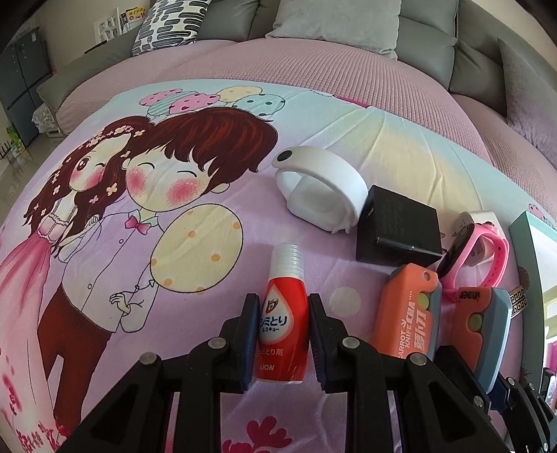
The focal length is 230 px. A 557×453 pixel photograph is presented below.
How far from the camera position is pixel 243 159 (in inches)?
6.93

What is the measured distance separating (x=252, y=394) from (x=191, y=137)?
0.209m

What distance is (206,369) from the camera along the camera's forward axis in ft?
0.199

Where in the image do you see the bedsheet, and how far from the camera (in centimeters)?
(97,247), 13.6 centimeters

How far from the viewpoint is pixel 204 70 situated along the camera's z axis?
36.5 centimetres

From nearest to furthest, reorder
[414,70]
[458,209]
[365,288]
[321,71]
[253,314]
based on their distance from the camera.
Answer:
[253,314], [365,288], [458,209], [321,71], [414,70]

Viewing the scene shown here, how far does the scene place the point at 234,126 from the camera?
202 millimetres

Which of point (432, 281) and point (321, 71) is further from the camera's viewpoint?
point (321, 71)

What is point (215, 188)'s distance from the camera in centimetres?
16.1

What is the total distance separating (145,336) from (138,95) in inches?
14.65

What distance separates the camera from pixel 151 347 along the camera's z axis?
10.1cm

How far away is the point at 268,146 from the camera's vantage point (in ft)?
0.609

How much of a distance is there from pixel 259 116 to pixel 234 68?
0.814ft

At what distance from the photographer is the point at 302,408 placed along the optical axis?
0.284 feet

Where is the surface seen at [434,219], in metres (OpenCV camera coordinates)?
(0.101, -0.006, 0.122)

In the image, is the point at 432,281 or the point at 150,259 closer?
the point at 432,281

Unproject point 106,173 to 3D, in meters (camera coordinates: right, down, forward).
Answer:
(-0.171, -0.056, 0.175)

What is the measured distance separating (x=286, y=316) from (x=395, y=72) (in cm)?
55.2
